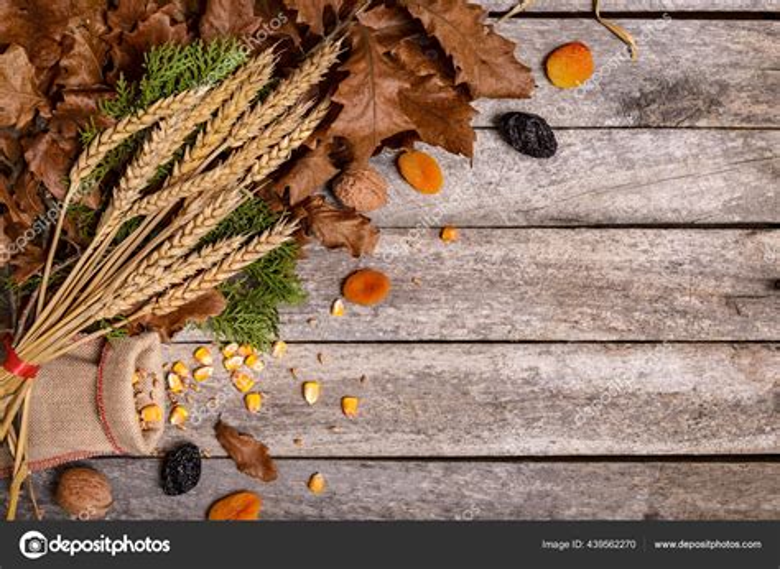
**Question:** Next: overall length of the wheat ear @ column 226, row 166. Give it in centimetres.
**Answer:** Approx. 12.2 centimeters.

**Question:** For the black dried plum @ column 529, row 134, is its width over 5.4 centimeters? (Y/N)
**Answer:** N.

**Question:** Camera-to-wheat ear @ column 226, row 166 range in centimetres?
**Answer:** Approx. 82.3 centimeters.

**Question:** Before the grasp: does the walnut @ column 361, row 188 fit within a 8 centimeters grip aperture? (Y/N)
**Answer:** Y.

